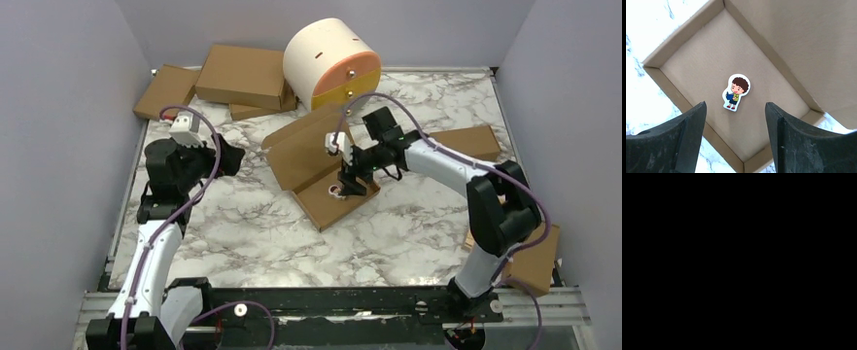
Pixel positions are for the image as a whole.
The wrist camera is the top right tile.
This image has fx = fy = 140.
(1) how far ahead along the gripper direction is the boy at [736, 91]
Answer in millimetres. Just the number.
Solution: 35
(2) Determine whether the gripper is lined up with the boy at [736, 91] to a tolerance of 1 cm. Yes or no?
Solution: no
